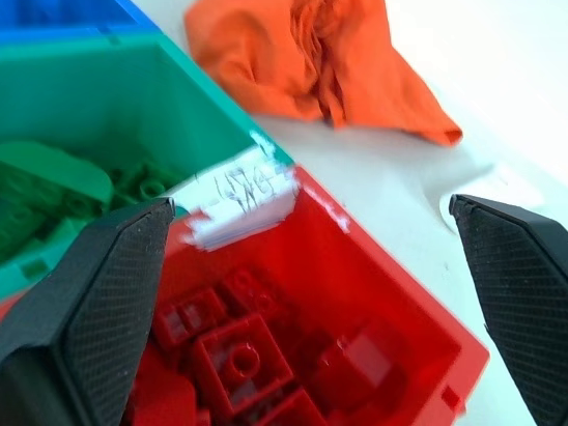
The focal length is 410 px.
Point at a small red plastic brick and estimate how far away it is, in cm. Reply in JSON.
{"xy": [239, 364], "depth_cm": 15.6}
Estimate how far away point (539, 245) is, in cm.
7.0
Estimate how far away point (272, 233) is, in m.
0.188
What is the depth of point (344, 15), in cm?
38.7
